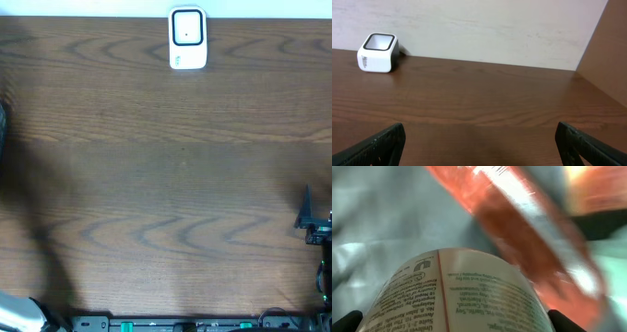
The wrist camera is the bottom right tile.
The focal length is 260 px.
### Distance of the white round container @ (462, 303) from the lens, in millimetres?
approximately 71 millimetres

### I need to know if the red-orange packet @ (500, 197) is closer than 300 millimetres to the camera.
yes

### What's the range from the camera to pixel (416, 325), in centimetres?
approximately 6.5 centimetres

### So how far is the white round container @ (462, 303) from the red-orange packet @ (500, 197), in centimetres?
approximately 9.7 centimetres

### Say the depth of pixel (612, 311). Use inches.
approximately 7.5 inches

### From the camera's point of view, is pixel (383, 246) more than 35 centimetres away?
no

